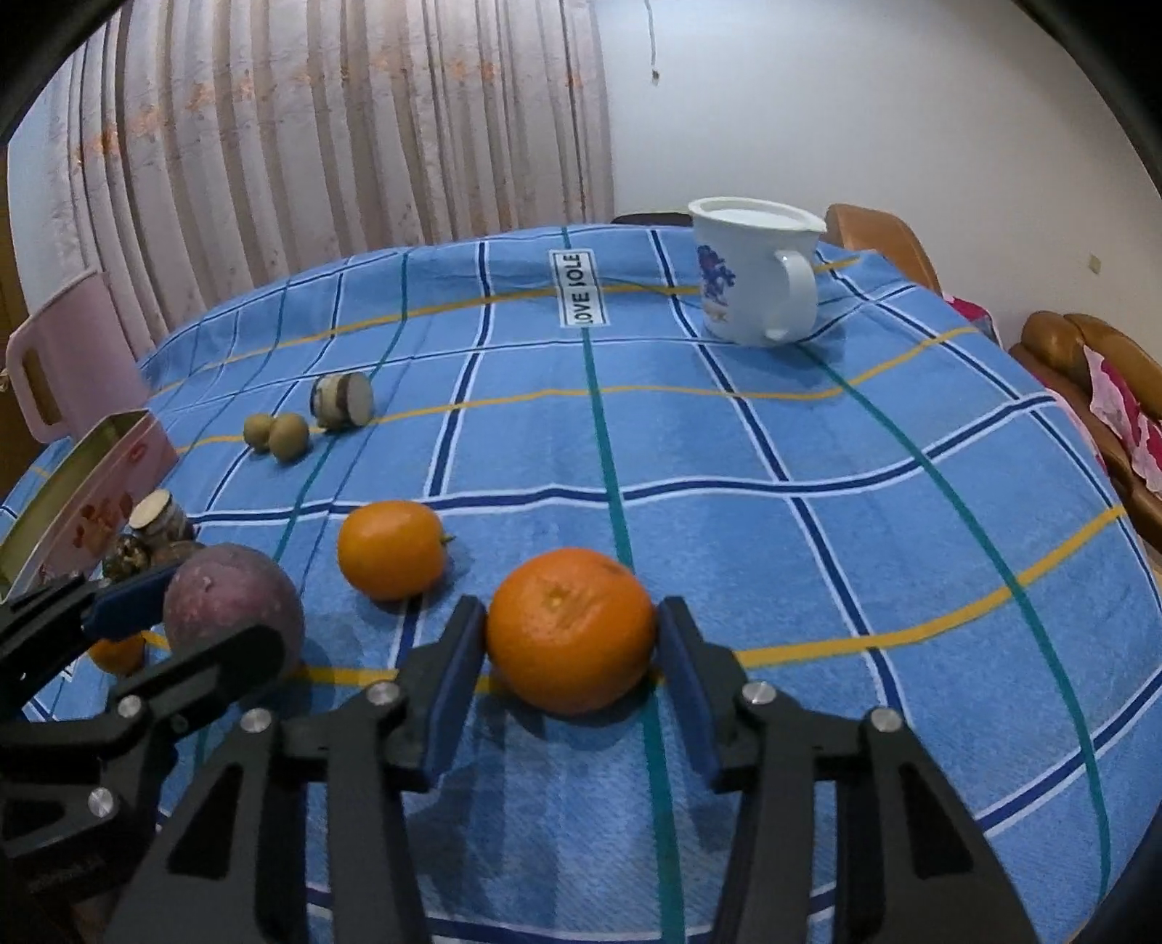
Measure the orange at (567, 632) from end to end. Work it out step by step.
Physical size ≈ 4.4 cm
Opposite edges: (502, 680), (639, 582)
Size in the image = √((639 - 502)² + (680 - 582)²) = 168 px
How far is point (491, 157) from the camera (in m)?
1.39
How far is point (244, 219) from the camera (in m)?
0.78
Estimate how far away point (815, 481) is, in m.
0.18
